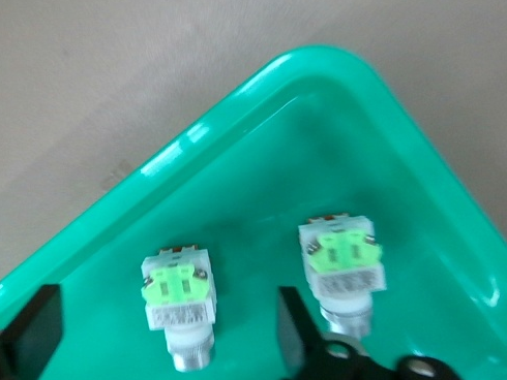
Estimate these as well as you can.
Under 20cm from my fingertips to the green tray seen at (275, 173)? yes
